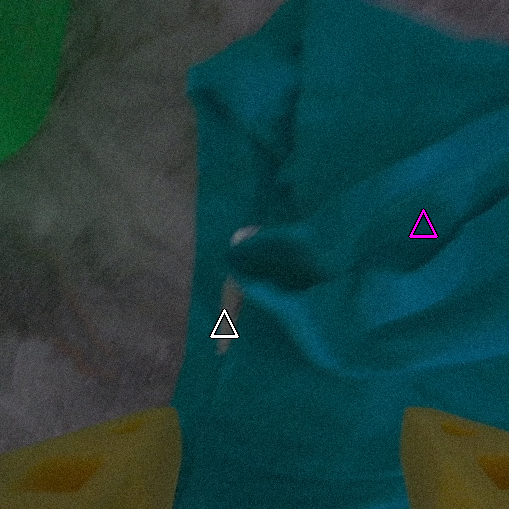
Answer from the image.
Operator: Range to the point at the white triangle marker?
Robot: around 164 mm
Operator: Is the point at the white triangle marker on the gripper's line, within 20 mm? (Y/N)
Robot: N
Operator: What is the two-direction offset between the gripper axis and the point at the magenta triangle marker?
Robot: right by 41 mm, up by 26 mm
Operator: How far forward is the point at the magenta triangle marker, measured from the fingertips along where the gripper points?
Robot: around 59 mm
